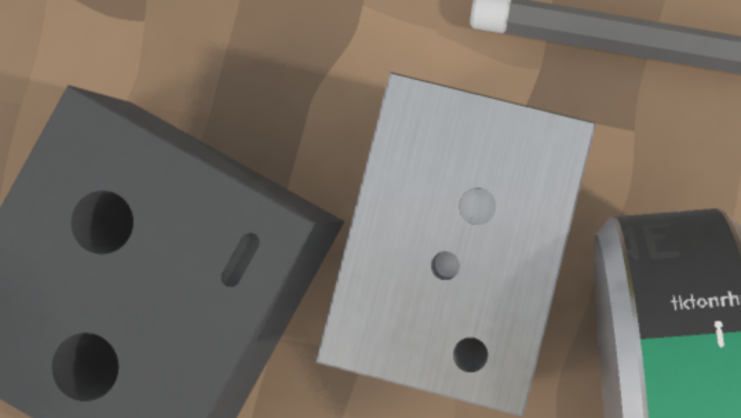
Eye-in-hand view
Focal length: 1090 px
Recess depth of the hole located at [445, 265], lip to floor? 1.2 cm
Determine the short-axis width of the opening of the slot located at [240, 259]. 0.5 cm
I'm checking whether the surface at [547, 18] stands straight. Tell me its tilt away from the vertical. 90°
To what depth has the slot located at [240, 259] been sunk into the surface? 0.3 cm
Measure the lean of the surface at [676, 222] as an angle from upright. 18°
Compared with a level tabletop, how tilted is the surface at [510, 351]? 0°
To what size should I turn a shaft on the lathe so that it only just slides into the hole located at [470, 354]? 0.9 cm
